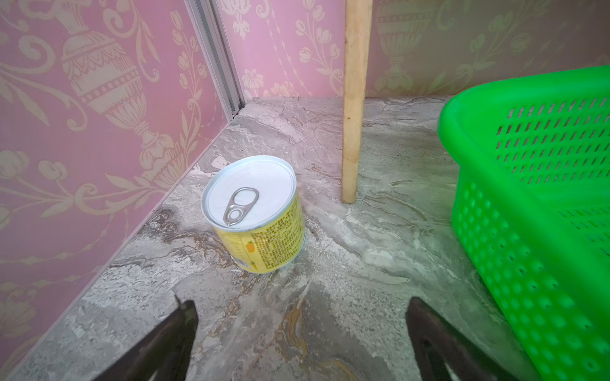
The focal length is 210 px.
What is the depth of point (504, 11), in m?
0.296
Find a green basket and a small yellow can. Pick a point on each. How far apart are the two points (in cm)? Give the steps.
Green basket: at (524, 131), depth ≈ 17.0 cm
Small yellow can: at (251, 203), depth ≈ 15.7 cm
Offset across the image ≈ 22.1 cm
Depth offset = 17.0 - 15.7 = 1.3 cm
Distance = sqrt(offset across the image^2 + depth offset^2) = sqrt(22.1^2 + 1.3^2) = 22.1 cm
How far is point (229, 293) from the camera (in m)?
0.176
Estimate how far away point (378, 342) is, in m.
0.143
